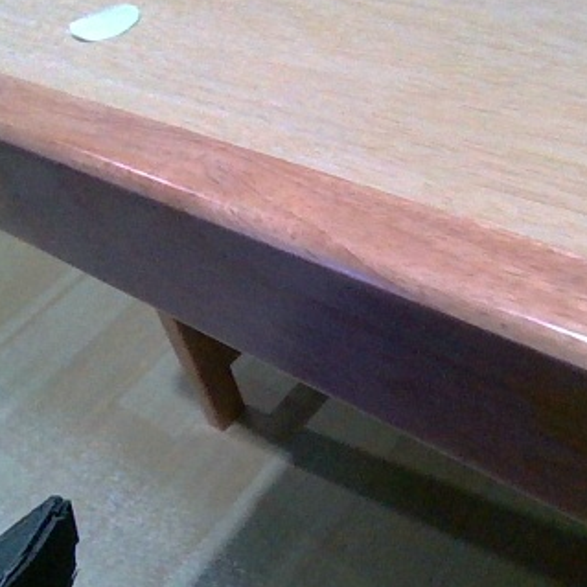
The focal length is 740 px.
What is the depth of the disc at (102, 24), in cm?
25.4
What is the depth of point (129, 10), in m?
0.26
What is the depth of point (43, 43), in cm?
25.3
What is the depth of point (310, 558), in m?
0.84
